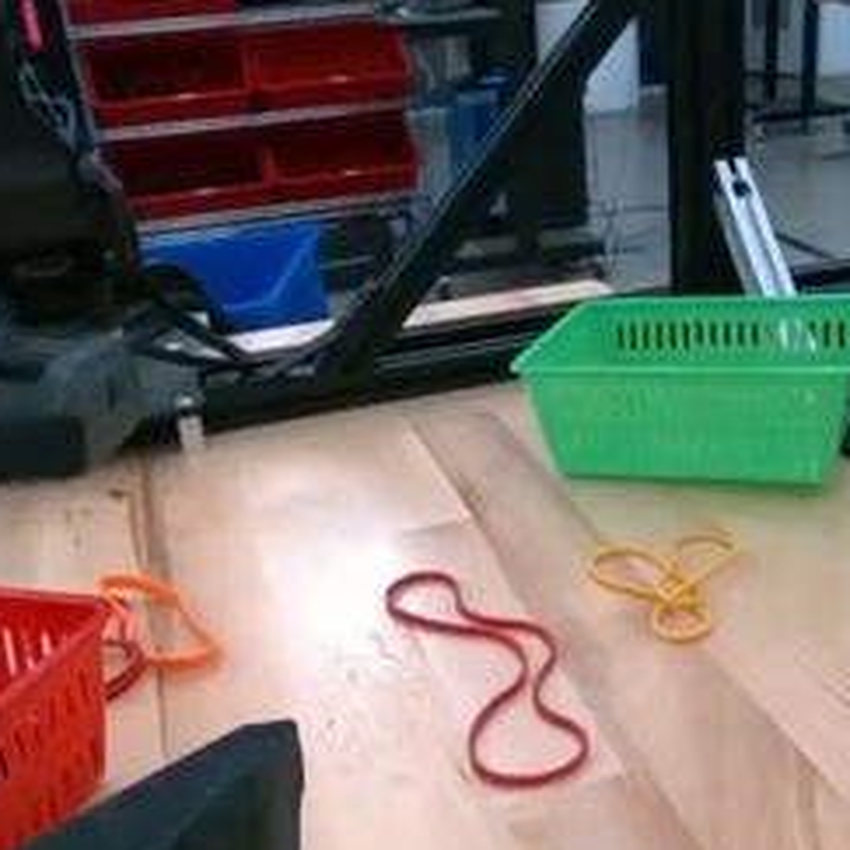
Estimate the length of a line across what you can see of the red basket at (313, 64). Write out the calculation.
Real span ≈ 48.8 cm
Opposite edges: (248, 71), (408, 59)
Apparent span = sqrt((408 - 248)^2 + (71 - 59)^2) = 160 px
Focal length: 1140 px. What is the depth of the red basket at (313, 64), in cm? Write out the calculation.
Depth = focal length * real span / apparent span = 1140 * 48.8 / 160 = 347.7 cm
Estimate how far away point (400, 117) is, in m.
3.52
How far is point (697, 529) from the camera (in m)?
0.47
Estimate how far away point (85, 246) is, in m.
0.54
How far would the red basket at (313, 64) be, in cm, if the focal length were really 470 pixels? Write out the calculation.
Depth = focal length * real span / apparent span = 470 * 48.8 / 160 = 143.3 cm
